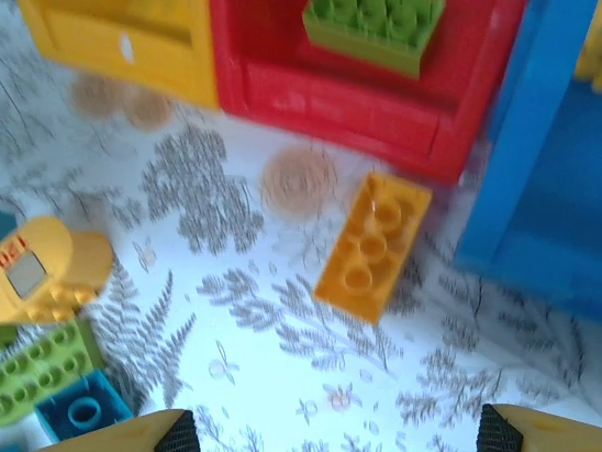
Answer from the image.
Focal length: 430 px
Prompt: Which direction word would guide someone correctly about where the blue lego at <89, 406> is relative to the orange lego at <359, 277>, left or right?
Response: Left.

Prompt: With y growing downward, would a filter keeping objects whose y is greater than the y of the orange lego at <359, 277> keep the blue lego at <89, 406>?
Response: Yes.

Prompt: After the light green lego at <67, 354> and the orange lego at <359, 277> trade places, the light green lego at <67, 354> ends up on which side of where it started in the image, right or left?
Response: Right.

